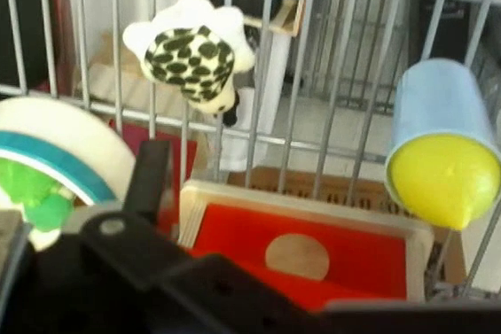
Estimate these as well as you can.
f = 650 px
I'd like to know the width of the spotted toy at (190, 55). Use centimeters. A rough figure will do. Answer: 6 cm or so.
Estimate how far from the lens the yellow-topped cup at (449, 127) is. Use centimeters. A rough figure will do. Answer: Depth: 26 cm.
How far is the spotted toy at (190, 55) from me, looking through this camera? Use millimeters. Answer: That's 301 mm.
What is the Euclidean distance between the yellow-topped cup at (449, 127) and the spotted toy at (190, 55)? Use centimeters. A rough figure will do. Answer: Looks like 12 cm.
